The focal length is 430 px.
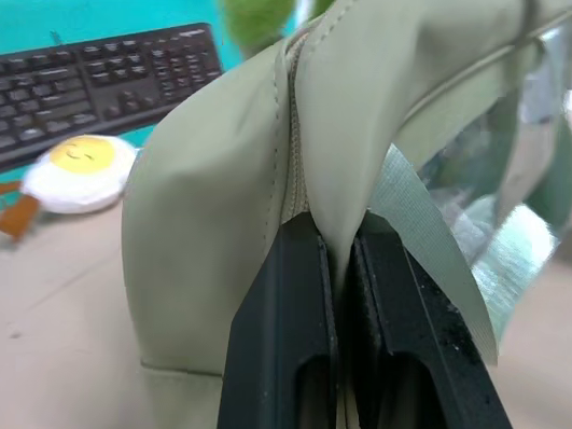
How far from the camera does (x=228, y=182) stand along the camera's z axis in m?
0.098

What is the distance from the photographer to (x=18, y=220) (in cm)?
31.0

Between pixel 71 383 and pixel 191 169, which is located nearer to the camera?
pixel 191 169

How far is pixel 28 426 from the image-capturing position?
0.203m

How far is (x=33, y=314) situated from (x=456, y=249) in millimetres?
256

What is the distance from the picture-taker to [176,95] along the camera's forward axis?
41.4 cm

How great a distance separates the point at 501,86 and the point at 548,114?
0.062 m

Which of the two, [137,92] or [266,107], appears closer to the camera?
[266,107]

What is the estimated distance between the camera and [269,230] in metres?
0.103

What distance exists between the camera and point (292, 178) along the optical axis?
99mm

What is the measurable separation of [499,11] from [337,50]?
0.068 metres

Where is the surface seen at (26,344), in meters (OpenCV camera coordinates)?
(-0.148, 0.074, 0.244)

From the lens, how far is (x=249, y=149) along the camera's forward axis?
0.317 ft

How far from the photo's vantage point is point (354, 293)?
72 millimetres

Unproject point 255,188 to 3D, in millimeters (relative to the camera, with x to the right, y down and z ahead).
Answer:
(-7, -6, 99)

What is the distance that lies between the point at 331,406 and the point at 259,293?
2.0 centimetres

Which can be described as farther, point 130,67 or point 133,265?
point 130,67

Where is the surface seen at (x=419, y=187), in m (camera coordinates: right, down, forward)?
(0.035, -0.007, 0.109)

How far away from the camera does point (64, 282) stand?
0.286 metres

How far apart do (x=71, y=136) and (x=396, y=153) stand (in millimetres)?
341

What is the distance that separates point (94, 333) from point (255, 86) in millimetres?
204

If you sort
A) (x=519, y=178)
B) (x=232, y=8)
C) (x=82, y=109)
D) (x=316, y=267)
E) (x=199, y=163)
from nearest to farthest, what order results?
(x=316, y=267), (x=199, y=163), (x=232, y=8), (x=519, y=178), (x=82, y=109)

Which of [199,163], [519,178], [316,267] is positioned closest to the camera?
[316,267]
